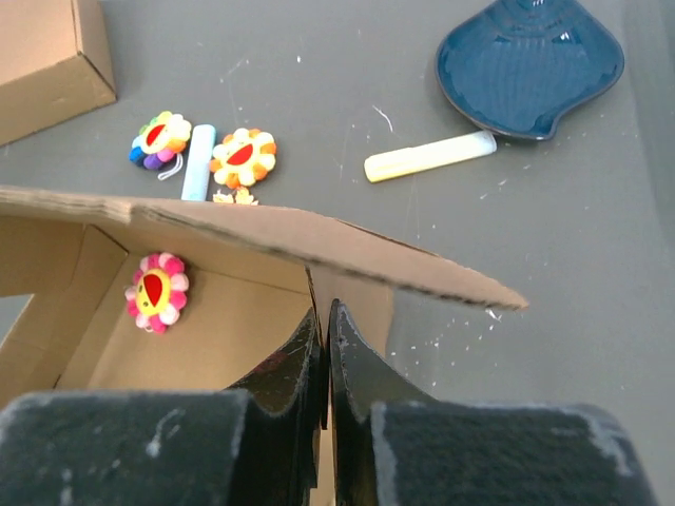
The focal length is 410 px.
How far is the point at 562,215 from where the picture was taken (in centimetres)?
34.1

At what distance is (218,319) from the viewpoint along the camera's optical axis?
346 millimetres

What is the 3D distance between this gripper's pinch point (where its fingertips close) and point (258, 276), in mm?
205

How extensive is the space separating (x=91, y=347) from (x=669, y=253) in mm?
474

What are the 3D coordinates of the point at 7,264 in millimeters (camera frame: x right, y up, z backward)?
(-226, -5, -280)

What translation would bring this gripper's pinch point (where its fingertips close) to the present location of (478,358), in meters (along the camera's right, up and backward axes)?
(0.108, -0.056, -0.156)

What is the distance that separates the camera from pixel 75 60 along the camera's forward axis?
17.06 inches

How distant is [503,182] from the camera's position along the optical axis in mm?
362

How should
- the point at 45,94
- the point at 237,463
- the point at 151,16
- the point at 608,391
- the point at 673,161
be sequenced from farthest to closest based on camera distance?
the point at 151,16 > the point at 45,94 > the point at 673,161 > the point at 608,391 > the point at 237,463

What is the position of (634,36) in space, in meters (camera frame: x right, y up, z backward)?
(0.296, 0.220, -0.408)

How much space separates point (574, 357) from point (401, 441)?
317 mm

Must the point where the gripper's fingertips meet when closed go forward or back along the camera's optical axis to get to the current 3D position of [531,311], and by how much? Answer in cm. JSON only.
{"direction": "forward", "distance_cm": 16.4}

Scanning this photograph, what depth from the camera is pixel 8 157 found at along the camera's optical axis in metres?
0.471

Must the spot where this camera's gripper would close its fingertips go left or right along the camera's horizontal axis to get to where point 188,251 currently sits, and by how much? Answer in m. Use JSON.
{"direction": "left", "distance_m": 0.119}

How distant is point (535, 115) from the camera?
1.198ft

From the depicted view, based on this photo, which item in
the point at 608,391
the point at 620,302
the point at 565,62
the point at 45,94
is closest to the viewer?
the point at 608,391

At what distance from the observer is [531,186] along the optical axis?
357 mm

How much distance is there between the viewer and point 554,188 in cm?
35.2

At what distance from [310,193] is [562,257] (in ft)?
0.727

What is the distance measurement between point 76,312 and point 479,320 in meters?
0.326

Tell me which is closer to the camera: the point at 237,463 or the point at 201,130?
the point at 237,463

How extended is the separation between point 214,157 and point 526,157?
0.965ft

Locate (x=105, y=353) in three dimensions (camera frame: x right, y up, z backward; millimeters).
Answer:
(-197, -83, -349)

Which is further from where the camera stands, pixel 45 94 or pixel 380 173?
pixel 45 94

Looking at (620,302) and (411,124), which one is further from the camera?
(411,124)

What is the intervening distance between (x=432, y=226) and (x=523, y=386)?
0.143 m

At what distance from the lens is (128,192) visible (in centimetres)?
42.2
